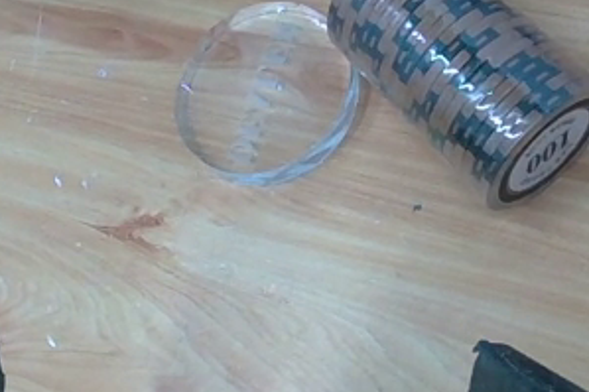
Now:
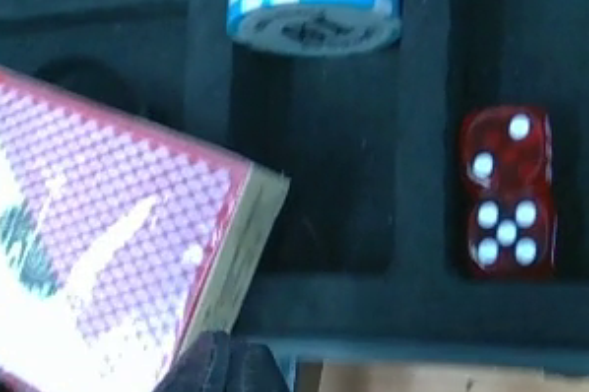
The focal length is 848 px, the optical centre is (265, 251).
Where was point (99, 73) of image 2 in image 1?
out of view
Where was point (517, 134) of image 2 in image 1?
out of view
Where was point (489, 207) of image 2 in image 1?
out of view
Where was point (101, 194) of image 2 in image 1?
out of view
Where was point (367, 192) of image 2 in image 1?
out of view
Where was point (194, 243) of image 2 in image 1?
out of view
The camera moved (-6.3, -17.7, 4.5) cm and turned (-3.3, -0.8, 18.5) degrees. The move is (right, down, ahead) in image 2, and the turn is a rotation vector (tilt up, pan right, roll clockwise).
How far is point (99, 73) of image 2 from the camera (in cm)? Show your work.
In image 1: out of view, so can't triangulate
Depth ~ 23.2 cm
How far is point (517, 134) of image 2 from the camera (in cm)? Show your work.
In image 1: out of view, so can't triangulate
Depth ~ 17.6 cm
